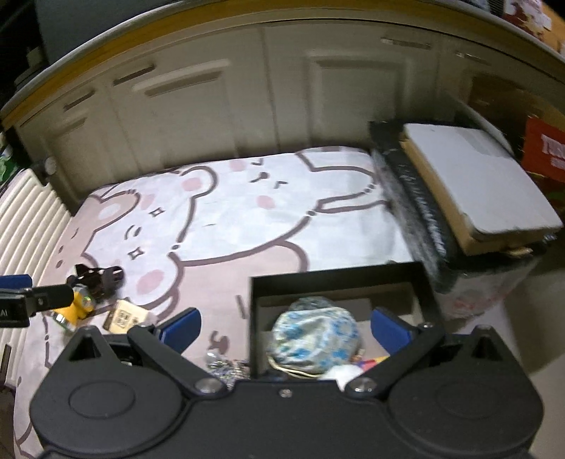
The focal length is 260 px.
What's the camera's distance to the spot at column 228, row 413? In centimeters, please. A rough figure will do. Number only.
5
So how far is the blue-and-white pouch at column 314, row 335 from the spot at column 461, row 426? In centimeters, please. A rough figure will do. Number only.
22
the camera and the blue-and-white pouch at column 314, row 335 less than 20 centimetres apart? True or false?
False
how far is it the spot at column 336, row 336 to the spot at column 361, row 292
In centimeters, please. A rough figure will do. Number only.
8
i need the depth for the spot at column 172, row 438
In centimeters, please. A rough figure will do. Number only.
4
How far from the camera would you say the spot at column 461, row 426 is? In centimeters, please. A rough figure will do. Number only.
3
